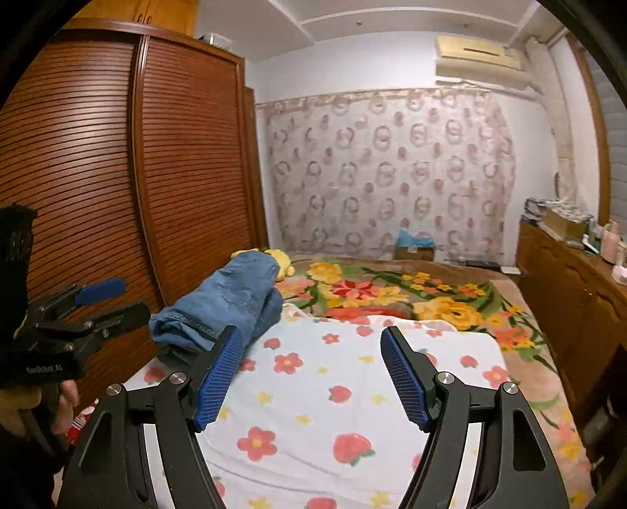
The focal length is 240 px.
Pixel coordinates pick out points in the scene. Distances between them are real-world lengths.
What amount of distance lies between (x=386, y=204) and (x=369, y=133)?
64.8cm

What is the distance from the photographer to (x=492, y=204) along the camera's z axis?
5.272 feet

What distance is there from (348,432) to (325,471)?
69 mm

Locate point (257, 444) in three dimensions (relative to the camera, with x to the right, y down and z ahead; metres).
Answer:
(-0.071, 0.240, 0.268)

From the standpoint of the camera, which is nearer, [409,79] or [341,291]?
[341,291]

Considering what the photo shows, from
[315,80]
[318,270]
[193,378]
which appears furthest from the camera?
[315,80]

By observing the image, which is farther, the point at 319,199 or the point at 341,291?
the point at 319,199

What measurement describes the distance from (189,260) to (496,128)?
7.860 ft

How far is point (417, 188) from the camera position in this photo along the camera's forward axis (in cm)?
187.8

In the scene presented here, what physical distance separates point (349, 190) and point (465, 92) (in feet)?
4.758

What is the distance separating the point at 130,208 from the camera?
2.132ft

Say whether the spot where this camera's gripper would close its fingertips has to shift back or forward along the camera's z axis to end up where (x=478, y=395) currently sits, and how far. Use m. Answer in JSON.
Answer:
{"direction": "back", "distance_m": 0.061}

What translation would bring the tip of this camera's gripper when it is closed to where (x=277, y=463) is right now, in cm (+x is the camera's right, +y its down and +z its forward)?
(-4.2, 21.3, 11.2)

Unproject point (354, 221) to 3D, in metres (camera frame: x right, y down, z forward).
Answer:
(0.411, -0.432, 2.190)

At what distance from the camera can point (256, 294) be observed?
1.541ft

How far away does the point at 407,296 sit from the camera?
1.099 m

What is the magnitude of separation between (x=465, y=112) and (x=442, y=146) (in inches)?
16.03

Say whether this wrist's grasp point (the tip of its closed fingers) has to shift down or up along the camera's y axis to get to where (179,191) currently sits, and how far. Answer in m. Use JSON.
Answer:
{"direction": "up", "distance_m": 0.346}

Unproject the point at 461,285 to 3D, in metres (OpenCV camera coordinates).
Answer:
(0.815, 0.085, 1.133)

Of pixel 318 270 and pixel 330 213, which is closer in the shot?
pixel 318 270

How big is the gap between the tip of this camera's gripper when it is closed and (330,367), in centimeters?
31.2

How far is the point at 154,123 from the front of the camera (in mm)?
666

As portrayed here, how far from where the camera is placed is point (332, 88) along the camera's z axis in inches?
70.26

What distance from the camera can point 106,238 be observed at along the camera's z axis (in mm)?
569

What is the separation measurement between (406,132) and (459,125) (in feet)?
1.593

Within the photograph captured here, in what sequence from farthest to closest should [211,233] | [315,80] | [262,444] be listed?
[315,80], [211,233], [262,444]

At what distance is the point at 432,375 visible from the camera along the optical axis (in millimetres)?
82
